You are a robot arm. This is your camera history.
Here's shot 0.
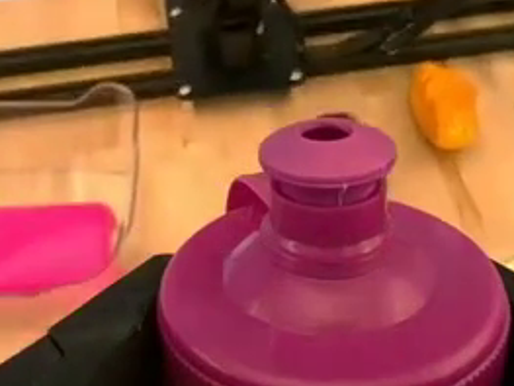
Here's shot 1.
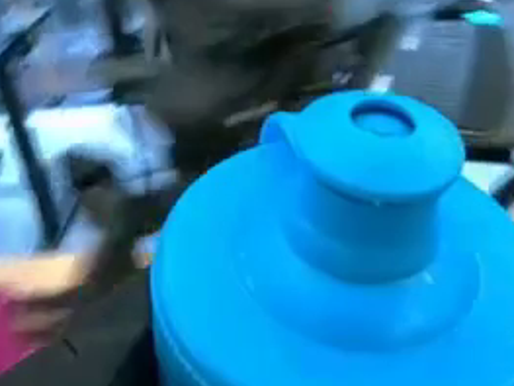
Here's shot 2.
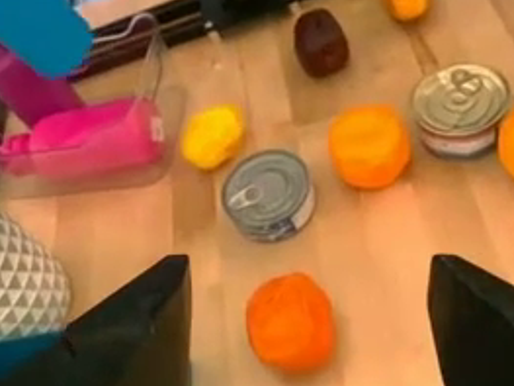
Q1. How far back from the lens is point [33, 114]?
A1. 73.5 centimeters

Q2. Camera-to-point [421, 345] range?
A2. 50.2 centimeters

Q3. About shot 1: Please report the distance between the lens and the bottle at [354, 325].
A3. 7.5 centimeters

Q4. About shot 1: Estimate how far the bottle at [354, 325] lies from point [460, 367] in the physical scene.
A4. 1.3 centimeters

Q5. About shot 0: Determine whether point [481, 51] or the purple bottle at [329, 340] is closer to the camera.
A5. The purple bottle at [329, 340]

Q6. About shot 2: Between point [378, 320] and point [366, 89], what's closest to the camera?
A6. Point [378, 320]

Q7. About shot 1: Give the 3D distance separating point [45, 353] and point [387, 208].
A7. 4.1 centimeters

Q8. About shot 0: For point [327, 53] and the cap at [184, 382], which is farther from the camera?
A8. Point [327, 53]

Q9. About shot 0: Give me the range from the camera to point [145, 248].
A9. 56.3 centimeters

